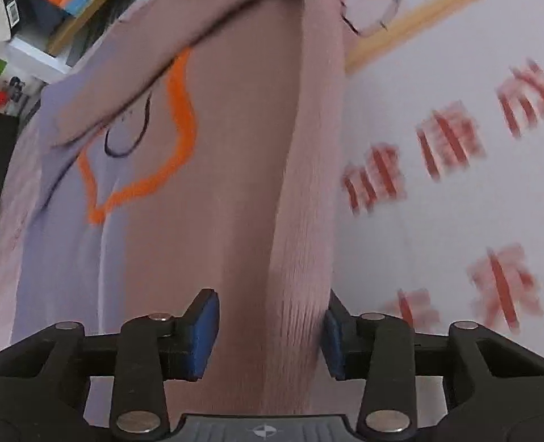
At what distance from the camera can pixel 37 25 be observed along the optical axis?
55.9 centimetres

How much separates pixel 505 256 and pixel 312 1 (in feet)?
0.536

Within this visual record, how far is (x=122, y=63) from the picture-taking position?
34.7 centimetres

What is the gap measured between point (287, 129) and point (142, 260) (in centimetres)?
11.6

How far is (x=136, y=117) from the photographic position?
0.301 m

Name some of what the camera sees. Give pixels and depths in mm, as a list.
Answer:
- pink sleeve (184, 40): 282 mm

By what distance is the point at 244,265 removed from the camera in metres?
0.176

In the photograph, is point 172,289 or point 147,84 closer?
point 172,289

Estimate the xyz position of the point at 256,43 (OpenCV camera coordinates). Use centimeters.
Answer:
(-0.9, -10.7, 24.0)

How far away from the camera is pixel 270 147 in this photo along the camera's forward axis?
20.5cm

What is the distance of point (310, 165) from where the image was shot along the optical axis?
170 mm

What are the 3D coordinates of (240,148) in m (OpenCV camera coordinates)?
(-0.017, -0.038, 0.220)

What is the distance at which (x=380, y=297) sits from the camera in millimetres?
155

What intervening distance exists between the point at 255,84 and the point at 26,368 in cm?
19.4

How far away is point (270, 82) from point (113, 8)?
51.2 centimetres

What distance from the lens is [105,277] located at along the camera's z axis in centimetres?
26.5

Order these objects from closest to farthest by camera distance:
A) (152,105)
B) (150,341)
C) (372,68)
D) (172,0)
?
(150,341) < (372,68) < (152,105) < (172,0)

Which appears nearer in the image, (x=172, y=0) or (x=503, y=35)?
(x=503, y=35)
